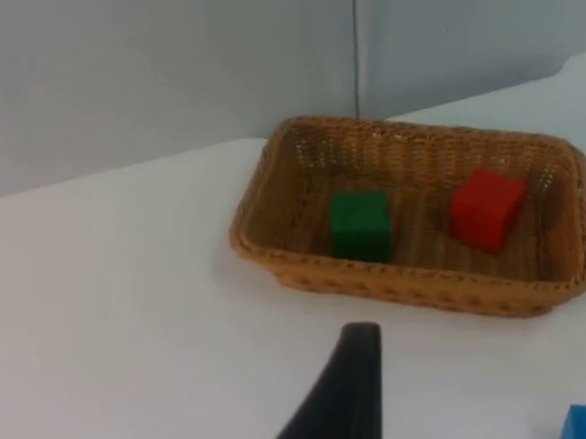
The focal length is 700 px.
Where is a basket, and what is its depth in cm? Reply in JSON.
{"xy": [317, 157], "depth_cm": 69.9}
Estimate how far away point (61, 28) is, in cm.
61.3
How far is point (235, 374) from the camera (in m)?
0.550
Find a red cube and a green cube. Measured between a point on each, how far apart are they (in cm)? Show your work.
Red cube: pixel (485, 204), depth ~ 59.9 cm
Green cube: pixel (360, 214), depth ~ 59.0 cm
Difference across the image ~ 10.7 cm
Depth difference = 59.9 - 59.0 = 0.9 cm
Distance = sqrt(difference across the image**2 + depth difference**2) = sqrt(10.7**2 + 0.9**2) = 10.7 cm
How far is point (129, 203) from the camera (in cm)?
69.0
